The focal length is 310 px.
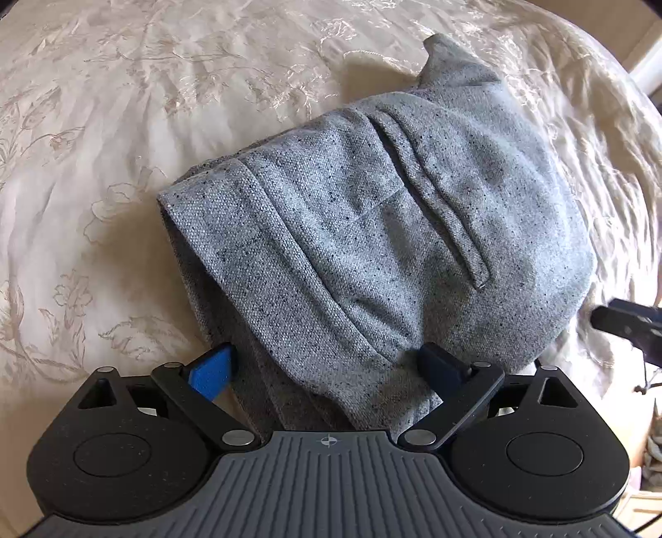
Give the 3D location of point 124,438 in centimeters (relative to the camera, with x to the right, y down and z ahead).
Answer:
(-4.8, 3.7, 5.2)

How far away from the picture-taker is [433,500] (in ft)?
0.139

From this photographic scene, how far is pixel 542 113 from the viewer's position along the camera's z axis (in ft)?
0.950

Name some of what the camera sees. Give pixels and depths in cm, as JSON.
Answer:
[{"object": "cream bedspread", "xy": [103, 145], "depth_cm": 16.3}, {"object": "grey speckled pants", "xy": [372, 248], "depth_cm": 13.5}]

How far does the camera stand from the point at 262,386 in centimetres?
13.1

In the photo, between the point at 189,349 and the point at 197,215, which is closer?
the point at 197,215

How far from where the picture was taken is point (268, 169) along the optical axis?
123mm

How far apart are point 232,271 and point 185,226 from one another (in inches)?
1.05

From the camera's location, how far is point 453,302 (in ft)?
0.450

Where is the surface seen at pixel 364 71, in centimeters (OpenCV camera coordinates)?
(2.7, -18.3, 22.9)

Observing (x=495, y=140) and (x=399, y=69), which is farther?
(x=399, y=69)

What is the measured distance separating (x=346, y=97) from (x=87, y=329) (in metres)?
0.237

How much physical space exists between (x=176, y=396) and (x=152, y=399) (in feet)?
0.051

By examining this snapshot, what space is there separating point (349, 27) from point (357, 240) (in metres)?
0.285

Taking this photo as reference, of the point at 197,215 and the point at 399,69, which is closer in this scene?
the point at 197,215

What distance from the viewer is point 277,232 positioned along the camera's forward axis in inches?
4.70

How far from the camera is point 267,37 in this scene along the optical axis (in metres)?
0.226

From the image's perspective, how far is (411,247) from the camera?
0.139 metres
